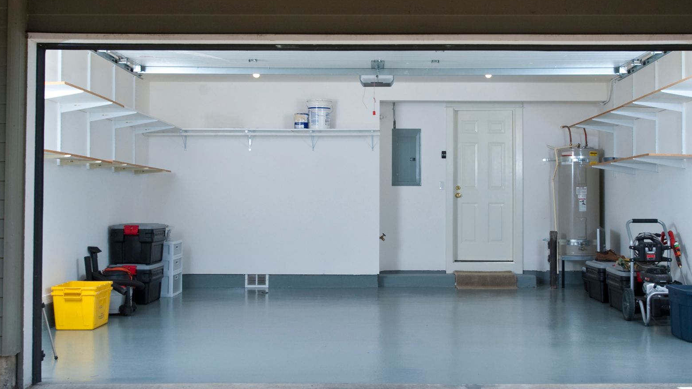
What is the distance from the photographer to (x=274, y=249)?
8.00m

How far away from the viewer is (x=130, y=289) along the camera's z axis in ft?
20.3

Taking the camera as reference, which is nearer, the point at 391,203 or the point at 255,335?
the point at 255,335

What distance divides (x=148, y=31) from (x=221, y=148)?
454 centimetres

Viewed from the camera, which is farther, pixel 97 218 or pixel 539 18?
pixel 97 218

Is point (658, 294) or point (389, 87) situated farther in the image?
point (389, 87)

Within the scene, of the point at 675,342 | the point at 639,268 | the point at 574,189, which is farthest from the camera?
the point at 574,189

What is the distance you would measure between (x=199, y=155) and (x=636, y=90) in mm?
5338

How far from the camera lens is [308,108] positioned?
7918 mm

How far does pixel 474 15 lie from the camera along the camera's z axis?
11.4 ft

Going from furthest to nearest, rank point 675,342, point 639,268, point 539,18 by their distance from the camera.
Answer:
1. point 639,268
2. point 675,342
3. point 539,18

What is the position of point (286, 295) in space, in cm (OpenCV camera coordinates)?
(-70, 120, 740)

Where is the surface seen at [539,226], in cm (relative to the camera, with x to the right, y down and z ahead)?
(262, 43, 826)

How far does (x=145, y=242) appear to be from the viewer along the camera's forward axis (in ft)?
22.2

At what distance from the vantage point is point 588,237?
25.6 feet

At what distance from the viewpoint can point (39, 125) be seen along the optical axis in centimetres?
366

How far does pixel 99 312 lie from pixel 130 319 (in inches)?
14.6

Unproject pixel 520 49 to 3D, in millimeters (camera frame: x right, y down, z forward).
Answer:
(1023, -854, 3579)

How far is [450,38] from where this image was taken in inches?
137

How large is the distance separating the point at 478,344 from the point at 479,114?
4.32m

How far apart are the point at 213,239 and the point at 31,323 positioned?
14.4 ft

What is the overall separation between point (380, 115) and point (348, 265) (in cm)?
202

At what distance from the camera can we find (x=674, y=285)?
201 inches
